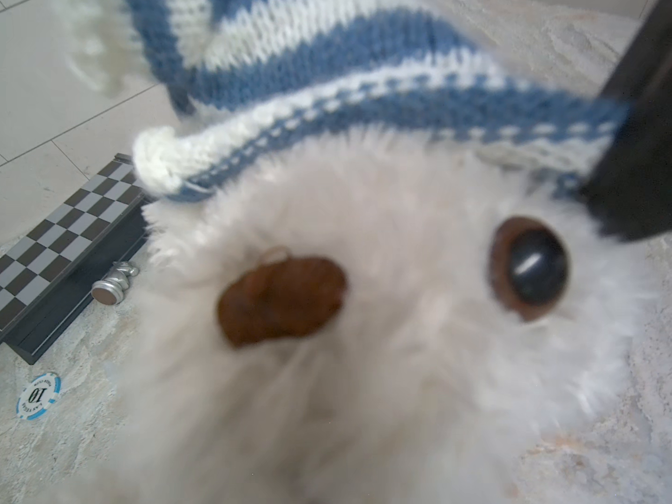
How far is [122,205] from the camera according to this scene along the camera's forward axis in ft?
1.22

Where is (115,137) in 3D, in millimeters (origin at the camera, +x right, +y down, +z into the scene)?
(-338, -162, 486)

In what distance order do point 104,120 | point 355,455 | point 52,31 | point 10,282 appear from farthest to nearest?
point 104,120, point 52,31, point 10,282, point 355,455

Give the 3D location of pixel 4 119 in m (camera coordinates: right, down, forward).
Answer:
(-0.428, -0.160, 0.410)

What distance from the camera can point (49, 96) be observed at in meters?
0.42

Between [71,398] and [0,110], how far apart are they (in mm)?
370

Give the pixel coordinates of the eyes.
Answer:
[538,268]

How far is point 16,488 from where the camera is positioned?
23.6 centimetres

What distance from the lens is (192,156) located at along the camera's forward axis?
2.47 inches

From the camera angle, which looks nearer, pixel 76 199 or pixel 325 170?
pixel 325 170

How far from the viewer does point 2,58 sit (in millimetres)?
385

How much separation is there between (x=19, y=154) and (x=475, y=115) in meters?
0.60

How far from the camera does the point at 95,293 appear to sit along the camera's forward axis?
316 millimetres

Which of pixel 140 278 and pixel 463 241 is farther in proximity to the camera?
pixel 140 278

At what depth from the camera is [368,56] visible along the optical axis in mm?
55

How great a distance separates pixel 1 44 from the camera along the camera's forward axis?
379mm

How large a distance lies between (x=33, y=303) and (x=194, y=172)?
0.37 m

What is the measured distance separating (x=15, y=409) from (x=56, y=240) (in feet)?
0.56
